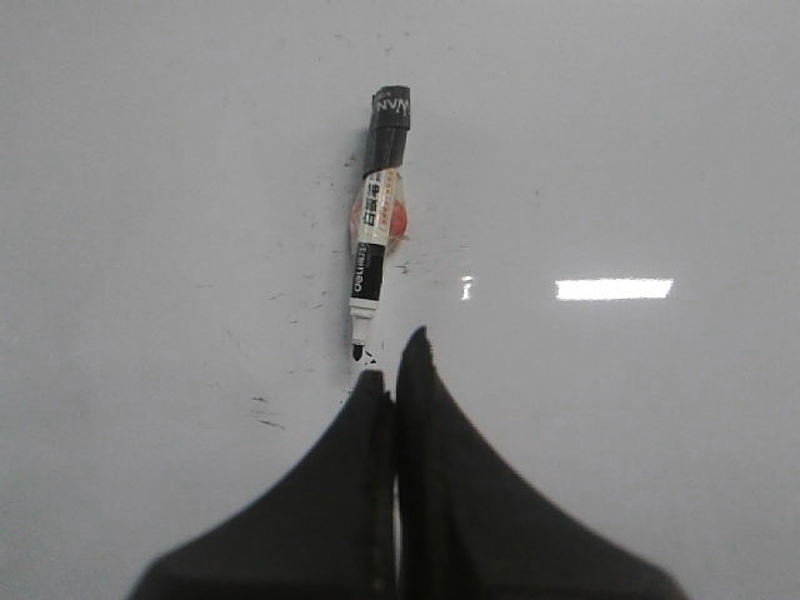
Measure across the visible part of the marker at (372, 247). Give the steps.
Real size ≈ 13.8 cm
Edges: (358, 359), (394, 87)
Size in the image = √((394 − 358)² + (359 − 87)²) = 274 px
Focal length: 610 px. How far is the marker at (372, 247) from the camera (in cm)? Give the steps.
Distance = focal length × real size / size in the image = 610 × 13.8 / 274 = 30.7 cm
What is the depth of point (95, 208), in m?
0.337
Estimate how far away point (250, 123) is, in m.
0.343
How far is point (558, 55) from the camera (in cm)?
34.6
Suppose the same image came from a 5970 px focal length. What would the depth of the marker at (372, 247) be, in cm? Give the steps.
Distance = focal length × real size / size in the image = 5970 × 13.8 / 274 = 300.7 cm
